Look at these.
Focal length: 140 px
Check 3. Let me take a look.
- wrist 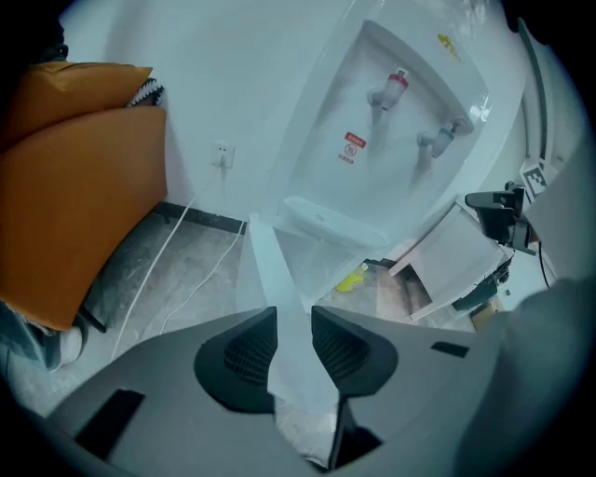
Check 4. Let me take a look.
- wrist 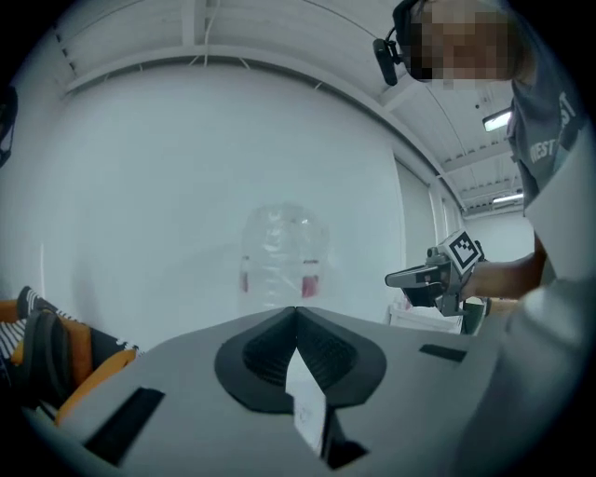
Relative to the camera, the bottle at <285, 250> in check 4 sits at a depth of 361 mm.
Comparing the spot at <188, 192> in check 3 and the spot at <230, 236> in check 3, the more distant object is the spot at <230, 236> in check 3.
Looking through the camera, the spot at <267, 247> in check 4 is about 365 mm away.
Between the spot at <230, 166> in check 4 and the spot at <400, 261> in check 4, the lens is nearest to the spot at <230, 166> in check 4.
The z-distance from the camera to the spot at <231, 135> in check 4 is 629 mm.
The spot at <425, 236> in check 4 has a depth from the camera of 1648 mm.
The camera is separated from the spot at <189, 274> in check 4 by 510 mm.
